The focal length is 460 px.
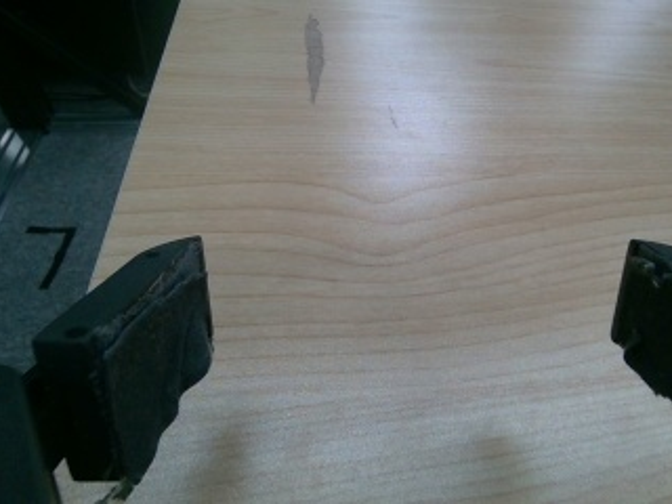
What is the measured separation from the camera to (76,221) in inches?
39.38

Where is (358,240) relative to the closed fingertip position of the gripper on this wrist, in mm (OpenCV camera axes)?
(-9, -11, 41)

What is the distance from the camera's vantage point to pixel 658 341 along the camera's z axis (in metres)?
0.077

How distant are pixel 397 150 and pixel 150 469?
139mm

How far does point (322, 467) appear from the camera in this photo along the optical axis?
10.7 cm

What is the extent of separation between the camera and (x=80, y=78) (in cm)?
114.6

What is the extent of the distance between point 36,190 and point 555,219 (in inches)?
46.10

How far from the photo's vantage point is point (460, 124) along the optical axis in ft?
0.656

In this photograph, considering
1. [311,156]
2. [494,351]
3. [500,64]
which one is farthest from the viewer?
[500,64]

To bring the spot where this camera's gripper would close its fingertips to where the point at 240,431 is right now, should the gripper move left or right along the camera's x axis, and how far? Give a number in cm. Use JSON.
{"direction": "left", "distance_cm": 4.0}

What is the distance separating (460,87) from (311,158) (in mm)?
93

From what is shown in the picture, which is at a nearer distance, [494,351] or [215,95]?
[494,351]

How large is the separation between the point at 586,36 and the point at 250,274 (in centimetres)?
26.1

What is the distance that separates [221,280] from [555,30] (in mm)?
258

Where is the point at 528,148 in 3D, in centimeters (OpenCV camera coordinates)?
(8.3, -4.5, 19.2)

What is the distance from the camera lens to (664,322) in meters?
0.076

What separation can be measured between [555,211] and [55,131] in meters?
1.324

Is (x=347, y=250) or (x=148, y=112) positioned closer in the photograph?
(x=347, y=250)

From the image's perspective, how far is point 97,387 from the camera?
0.063 m

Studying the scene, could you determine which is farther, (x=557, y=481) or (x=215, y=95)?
(x=215, y=95)

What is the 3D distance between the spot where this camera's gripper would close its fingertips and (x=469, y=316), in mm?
35

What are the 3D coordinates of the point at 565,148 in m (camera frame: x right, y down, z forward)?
(0.101, -0.046, 0.193)

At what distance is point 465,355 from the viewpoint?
127mm

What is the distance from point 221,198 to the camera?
6.44 inches

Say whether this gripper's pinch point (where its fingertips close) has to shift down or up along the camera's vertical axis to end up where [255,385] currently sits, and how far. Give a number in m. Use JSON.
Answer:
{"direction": "down", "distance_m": 0.027}

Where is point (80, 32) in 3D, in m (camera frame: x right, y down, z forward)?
(-0.610, -0.527, 1.130)

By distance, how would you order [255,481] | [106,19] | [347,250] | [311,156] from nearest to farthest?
1. [255,481]
2. [347,250]
3. [311,156]
4. [106,19]
